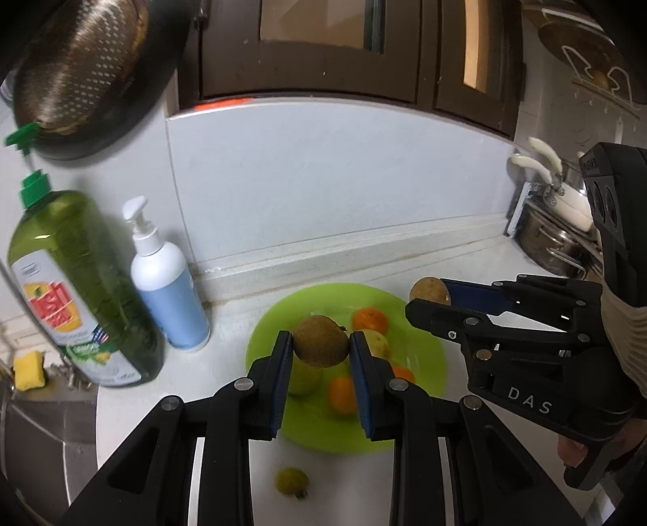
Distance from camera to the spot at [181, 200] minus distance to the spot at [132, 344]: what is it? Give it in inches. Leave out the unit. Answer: 2.0
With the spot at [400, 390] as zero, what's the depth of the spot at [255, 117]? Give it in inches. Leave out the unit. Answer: 5.6
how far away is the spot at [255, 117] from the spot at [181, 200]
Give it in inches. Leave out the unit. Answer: 4.8
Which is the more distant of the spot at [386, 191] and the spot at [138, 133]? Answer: spot at [386, 191]
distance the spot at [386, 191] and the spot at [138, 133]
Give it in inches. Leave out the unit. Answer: 13.1
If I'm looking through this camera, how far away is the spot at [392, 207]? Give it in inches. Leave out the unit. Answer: 14.5
